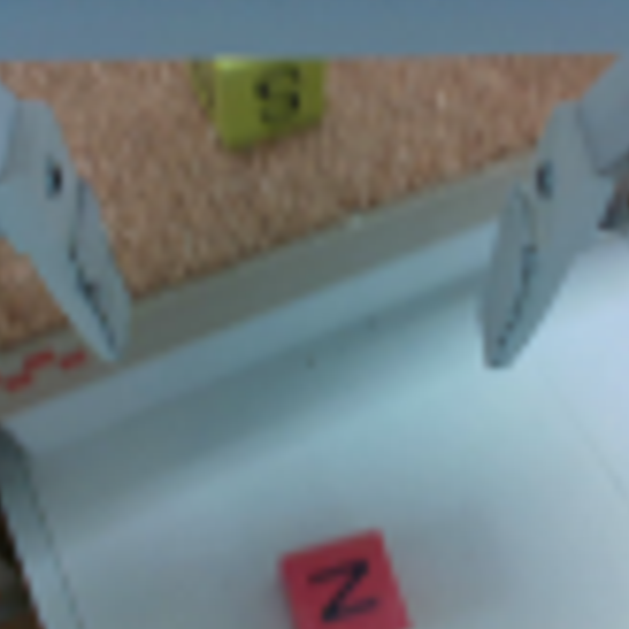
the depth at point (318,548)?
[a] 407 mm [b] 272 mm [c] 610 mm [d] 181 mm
[b] 272 mm
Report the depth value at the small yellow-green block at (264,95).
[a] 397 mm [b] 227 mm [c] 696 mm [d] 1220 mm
[b] 227 mm
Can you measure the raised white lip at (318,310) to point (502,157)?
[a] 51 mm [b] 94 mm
[b] 94 mm
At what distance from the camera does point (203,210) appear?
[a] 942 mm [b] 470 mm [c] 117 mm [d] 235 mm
[d] 235 mm
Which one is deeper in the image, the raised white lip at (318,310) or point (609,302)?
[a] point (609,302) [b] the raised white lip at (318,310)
[a] point (609,302)
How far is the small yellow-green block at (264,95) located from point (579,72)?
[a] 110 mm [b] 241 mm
[a] 110 mm
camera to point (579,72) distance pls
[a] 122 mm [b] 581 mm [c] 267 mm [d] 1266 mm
[c] 267 mm
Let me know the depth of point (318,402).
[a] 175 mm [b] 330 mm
[b] 330 mm
